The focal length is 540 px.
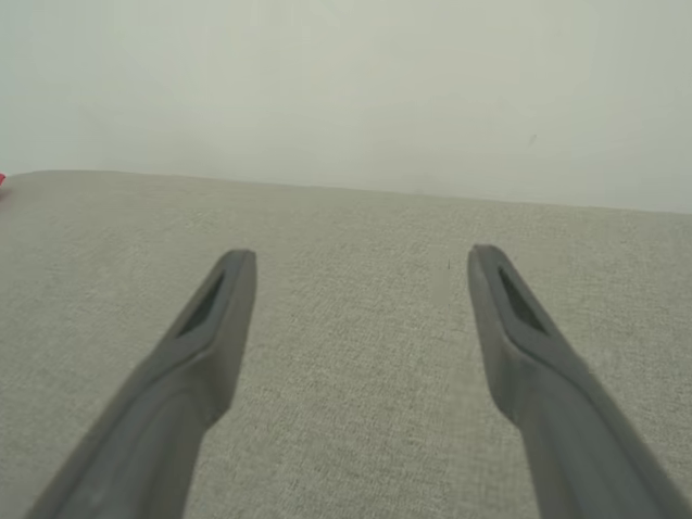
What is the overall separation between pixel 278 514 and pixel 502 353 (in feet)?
0.47

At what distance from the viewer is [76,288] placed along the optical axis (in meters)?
0.35

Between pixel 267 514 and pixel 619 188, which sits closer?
pixel 267 514

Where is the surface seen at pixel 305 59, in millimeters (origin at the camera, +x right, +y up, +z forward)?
(-42, 220, 582)

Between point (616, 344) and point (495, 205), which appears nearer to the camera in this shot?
point (616, 344)

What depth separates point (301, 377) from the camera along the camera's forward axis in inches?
9.88

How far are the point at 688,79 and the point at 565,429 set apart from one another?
0.50 metres

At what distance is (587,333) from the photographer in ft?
0.81

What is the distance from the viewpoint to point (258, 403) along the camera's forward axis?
0.24m

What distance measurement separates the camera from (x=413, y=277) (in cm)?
31.0

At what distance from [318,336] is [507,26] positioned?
14.66 inches

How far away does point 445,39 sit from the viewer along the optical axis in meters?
0.51

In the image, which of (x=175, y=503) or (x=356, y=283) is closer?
(x=175, y=503)

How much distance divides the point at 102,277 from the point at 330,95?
338mm

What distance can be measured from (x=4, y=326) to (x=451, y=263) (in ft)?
0.88

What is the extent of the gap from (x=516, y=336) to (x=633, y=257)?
258 millimetres

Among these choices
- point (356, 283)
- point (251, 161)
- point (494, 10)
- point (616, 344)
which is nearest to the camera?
point (616, 344)

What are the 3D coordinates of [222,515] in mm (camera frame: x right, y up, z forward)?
(-45, -95, 201)

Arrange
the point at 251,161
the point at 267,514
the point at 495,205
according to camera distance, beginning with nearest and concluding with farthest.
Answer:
the point at 267,514
the point at 495,205
the point at 251,161

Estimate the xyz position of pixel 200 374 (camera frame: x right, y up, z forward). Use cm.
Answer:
(-2.3, -1.8, 8.7)

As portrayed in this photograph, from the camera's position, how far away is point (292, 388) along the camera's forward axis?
246mm

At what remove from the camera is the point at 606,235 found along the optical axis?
33.0cm

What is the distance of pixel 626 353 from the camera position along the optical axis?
23.3cm
